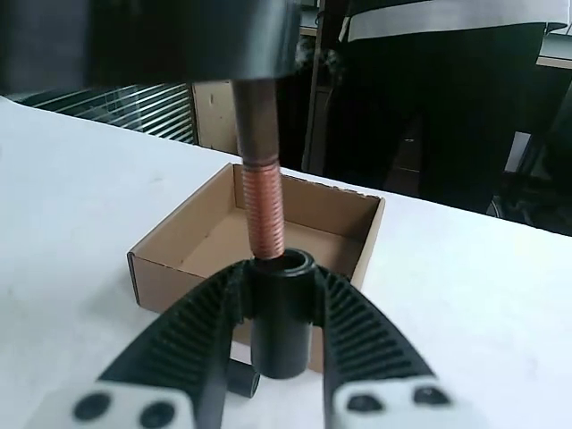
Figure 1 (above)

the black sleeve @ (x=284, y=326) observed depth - 12.6 cm
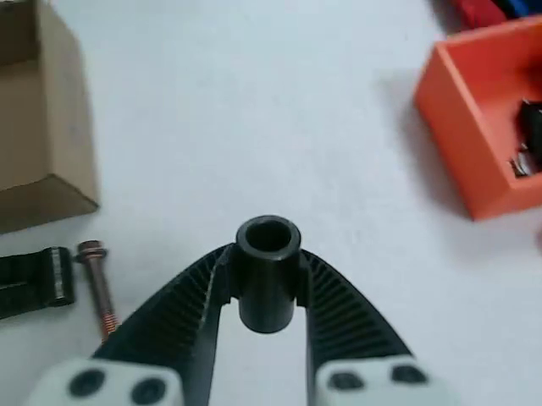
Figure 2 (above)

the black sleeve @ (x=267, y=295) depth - 12.5 cm
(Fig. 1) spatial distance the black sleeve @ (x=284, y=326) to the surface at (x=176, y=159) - 42.3 cm
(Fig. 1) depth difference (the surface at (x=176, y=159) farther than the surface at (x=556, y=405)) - 25.4 cm
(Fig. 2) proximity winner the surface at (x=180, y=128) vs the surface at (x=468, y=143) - the surface at (x=468, y=143)
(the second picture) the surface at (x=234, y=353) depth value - 21.4 cm
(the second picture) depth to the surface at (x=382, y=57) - 27.7 cm
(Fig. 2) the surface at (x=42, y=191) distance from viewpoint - 21.9 cm
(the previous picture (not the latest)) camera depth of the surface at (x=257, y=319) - 12.8 cm
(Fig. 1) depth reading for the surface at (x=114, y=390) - 7.6 cm
